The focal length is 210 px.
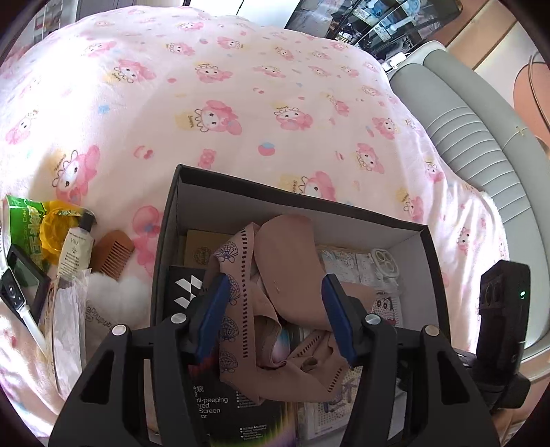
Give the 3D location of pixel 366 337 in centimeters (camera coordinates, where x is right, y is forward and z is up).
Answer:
(3.6, 6.8, -4.4)

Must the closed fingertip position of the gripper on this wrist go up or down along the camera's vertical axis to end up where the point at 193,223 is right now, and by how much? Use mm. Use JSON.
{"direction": "up", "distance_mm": 36}

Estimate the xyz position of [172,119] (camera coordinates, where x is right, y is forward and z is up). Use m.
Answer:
(-0.141, 0.246, 0.147)

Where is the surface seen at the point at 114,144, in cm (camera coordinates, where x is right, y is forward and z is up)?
(-19.4, 19.1, 9.8)

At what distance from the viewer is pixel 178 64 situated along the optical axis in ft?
1.003

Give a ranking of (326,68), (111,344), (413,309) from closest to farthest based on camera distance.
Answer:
(111,344) < (413,309) < (326,68)

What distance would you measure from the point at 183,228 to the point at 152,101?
218mm

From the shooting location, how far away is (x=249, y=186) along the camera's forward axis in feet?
0.469

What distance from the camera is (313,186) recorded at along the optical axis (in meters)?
0.298

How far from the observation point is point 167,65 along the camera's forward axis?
287mm

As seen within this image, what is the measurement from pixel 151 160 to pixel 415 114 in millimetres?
1093

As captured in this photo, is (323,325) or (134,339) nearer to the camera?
(134,339)

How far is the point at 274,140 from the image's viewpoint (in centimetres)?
31.1

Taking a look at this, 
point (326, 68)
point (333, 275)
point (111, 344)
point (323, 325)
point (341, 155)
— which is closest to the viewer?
point (111, 344)

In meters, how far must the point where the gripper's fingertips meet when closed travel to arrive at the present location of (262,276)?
0.026

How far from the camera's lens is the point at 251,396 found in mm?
116

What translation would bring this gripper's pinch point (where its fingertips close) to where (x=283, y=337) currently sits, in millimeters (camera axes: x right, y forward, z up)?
(8, 23, -57)

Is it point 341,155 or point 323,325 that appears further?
point 341,155

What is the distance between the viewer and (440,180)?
413 millimetres

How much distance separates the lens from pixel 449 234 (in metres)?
0.352

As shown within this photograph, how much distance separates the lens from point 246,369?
120mm

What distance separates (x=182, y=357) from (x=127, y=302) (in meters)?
0.110

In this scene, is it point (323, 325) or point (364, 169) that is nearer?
point (323, 325)

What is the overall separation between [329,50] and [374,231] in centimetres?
89.6

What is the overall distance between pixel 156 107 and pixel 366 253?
0.363 m

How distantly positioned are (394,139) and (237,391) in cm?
59.4

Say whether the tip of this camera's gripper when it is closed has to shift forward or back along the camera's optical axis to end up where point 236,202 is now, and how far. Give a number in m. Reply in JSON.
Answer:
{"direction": "forward", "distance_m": 0.027}
